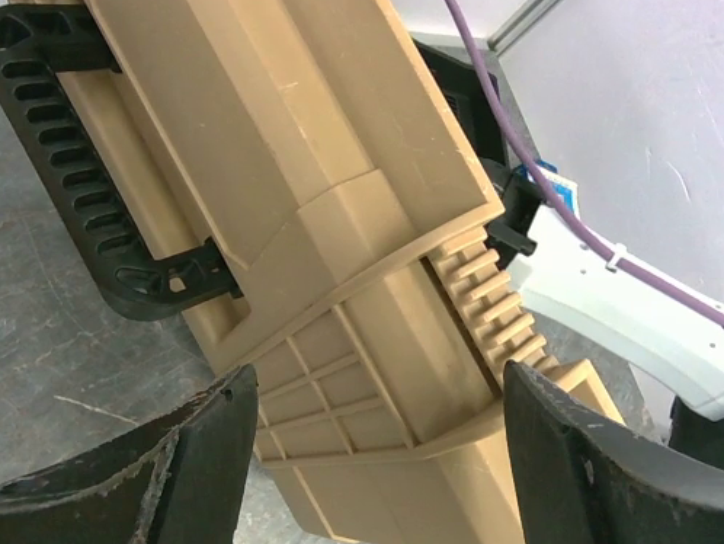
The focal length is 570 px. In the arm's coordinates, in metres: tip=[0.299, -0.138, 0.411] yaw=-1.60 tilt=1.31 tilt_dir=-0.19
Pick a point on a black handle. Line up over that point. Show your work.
Black handle: pixel (26, 42)
Where the gripper would land: (130, 491)
Offset right in the picture ≈ -0.110 m
Offset up in the picture ≈ 0.144 m
Picture right, in the arm's axes = (cos(yaw), sin(yaw)) = (cos(-1.60), sin(-1.60)) = (-0.029, -1.000)
Picture up, in the arm's axes = (-sin(yaw), cos(yaw)) = (1.000, -0.029)
Move = offset right · picture right + offset up · picture up = -0.110 · (-0.029, -1.000) + 0.144 · (1.000, -0.029) = (0.147, 0.106) m
Target = tip + move = (0.299, -0.138) + (0.147, 0.106) = (0.446, -0.032) m
Length of the move = √(0.147² + 0.106²) = 0.181 m
Lined up to begin with (within 0.02 m)? 0.181 ≥ 0.02, so no
